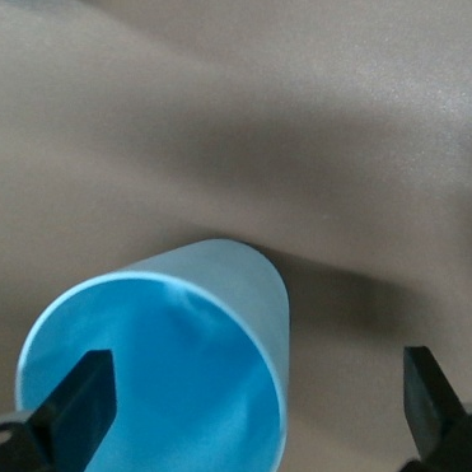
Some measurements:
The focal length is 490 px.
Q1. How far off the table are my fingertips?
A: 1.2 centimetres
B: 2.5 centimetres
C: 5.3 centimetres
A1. C

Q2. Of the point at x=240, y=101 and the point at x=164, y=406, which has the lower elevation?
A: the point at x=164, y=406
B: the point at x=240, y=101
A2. B

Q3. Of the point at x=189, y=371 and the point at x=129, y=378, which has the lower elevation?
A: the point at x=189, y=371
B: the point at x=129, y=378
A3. A

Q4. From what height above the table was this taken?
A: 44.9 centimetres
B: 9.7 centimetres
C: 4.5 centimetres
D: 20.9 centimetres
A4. D

